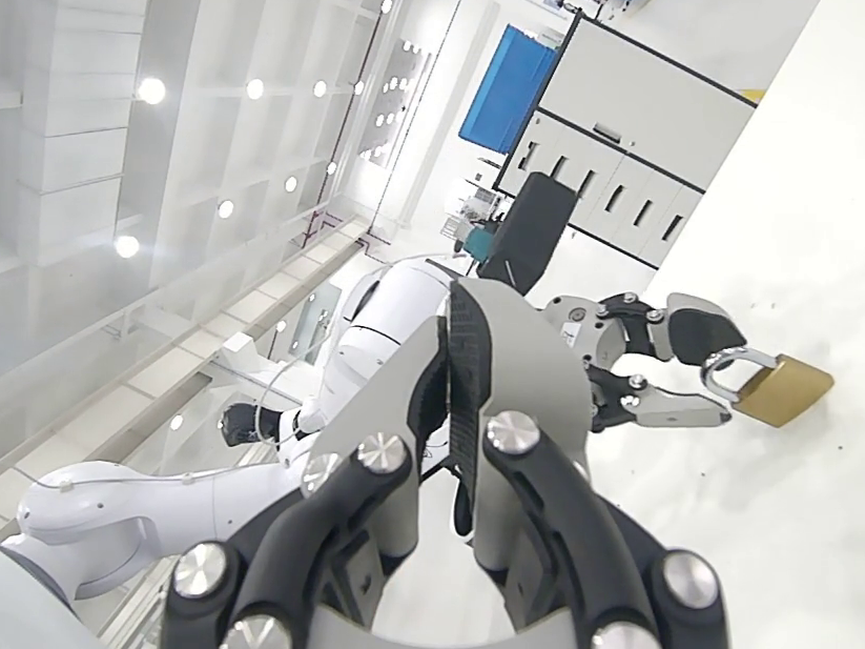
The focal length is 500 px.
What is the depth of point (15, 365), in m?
3.585
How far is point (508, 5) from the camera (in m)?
5.984
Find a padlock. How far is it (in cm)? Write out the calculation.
Pixel: (783, 387)
Opposite edges: (706, 360), (813, 404)
Size in the image = √((813 − 706)² + (404 − 360)²) = 116 px
Physical size ≈ 6.3 cm
Depth = focal length × physical size / size in the image = 500 × 6.3 / 116 = 27.2 cm
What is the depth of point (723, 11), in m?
3.234
